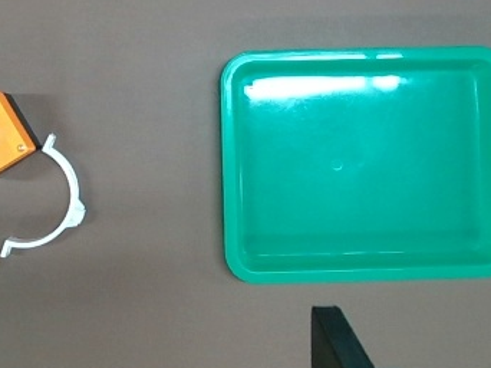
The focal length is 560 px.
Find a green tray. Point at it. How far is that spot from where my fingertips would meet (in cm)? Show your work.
Where the fingertips would meet: at (147, 318), depth ≈ 16.4 cm
Green tray: at (368, 157), depth ≈ 65.5 cm
Ahead = object depth − fingertip depth = 65.5 − 16.4 = 49.1 cm
Right of the fingertips ≈ 22.8 cm
Down from the fingertips ≈ -1.1 cm
Total distance = √(ahead² + right² + down²) = √(49.1² + 22.8² + (-1.1)²) = 54.1 cm
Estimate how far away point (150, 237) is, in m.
0.65
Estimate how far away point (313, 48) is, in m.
0.66
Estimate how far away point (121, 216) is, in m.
0.65
